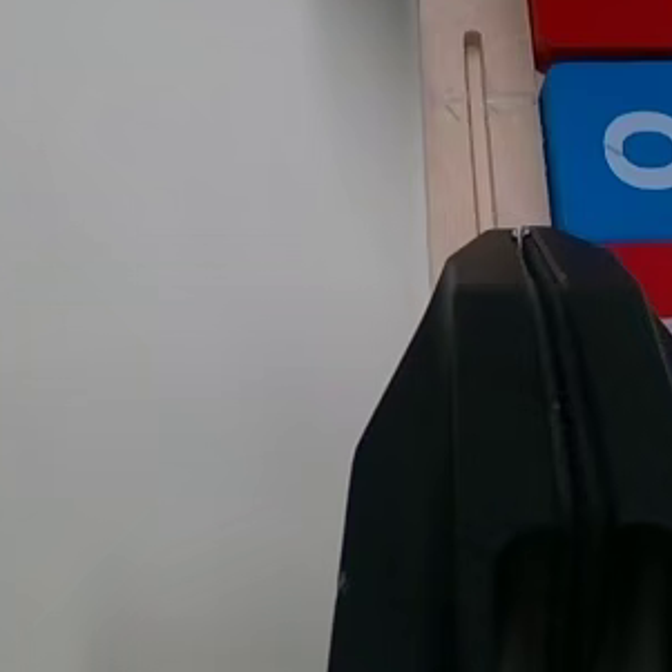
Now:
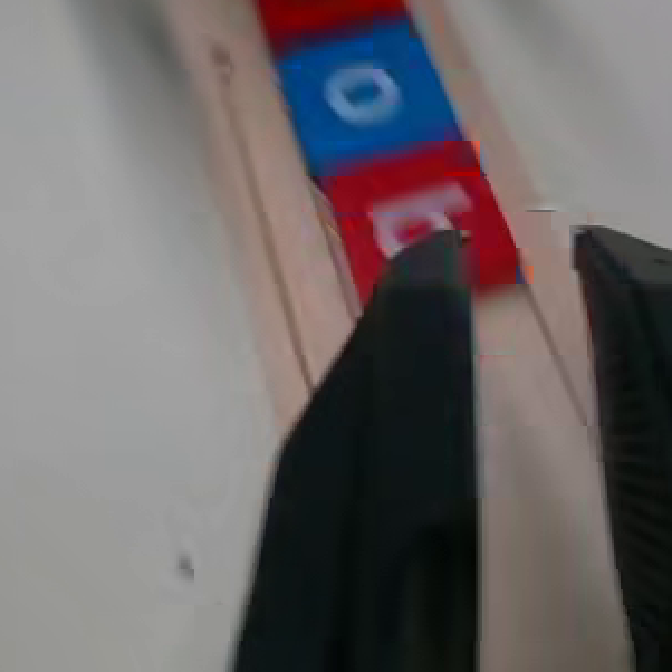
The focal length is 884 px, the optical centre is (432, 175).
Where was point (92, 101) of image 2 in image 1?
[299, 49]
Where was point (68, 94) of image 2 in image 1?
[272, 33]
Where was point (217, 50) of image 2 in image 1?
[469, 29]
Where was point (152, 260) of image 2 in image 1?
[330, 278]
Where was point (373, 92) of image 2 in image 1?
[665, 151]
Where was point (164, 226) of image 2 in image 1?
[352, 238]
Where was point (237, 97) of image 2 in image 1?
[482, 99]
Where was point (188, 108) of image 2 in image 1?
[413, 90]
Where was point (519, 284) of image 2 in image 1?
out of view
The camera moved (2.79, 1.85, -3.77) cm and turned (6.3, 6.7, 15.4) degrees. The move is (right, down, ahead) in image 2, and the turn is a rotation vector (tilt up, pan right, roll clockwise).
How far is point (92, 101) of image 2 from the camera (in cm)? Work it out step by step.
In image 1: (299, 49)
Lens distortion: small
Corrected for the turn = (299, 49) rotated by (-6.3, -6.7, -15.4) degrees = (177, 198)
Parallax in y = 198 - 101 = 97 px
Pixels from centre = 198 - 175 = 23 px
Depth = (focal length * move down - pixels from centre * move ahead) / parallax = (884 * 1.85 - 23 * (-3.77)) / 97 = (1635.4 - (-86.71)) / 97 = 1722.11 / 97 = 17.8 cm
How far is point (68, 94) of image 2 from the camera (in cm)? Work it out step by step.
In image 1: (272, 33)
Lens distortion: small
Corrected for the turn = (272, 33) rotated by (-6.3, -6.7, -15.4) degrees = (146, 190)
Parallax in y = 190 - 94 = 96 px
Pixels from centre = 190 - 175 = 15 px
Depth = (focal length * move down - pixels from centre * move ahead) / parallax = (884 * 1.85 - 15 * (-3.77)) / 96 = (1635.4 - (-56.55)) / 96 = 1691.95 / 96 = 17.6 cm
